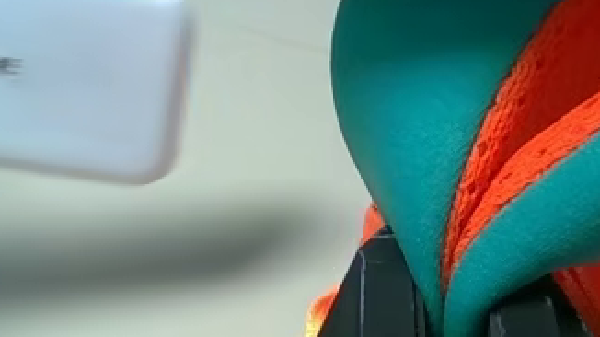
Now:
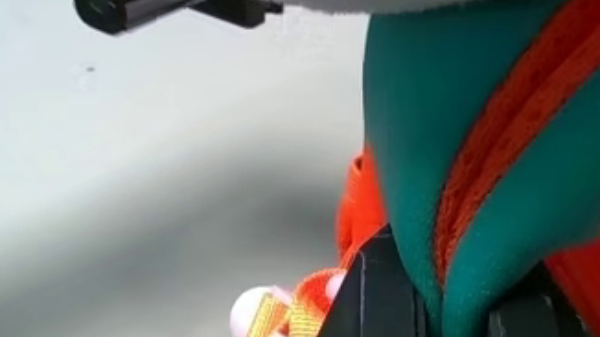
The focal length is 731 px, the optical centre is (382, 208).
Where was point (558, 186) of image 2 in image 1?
moved
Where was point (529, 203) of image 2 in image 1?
moved
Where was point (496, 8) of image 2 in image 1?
moved
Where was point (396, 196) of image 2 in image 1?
on the gripper
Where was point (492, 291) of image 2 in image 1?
on the gripper
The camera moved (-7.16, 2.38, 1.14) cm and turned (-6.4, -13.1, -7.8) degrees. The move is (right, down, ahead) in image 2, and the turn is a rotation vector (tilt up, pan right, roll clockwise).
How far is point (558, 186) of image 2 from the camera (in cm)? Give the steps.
In image 1: it moved, so can't triangulate
Depth by eye ≈ 8.6 cm
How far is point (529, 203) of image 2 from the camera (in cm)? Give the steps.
In image 1: it moved, so can't triangulate
Depth by eye ≈ 8.8 cm
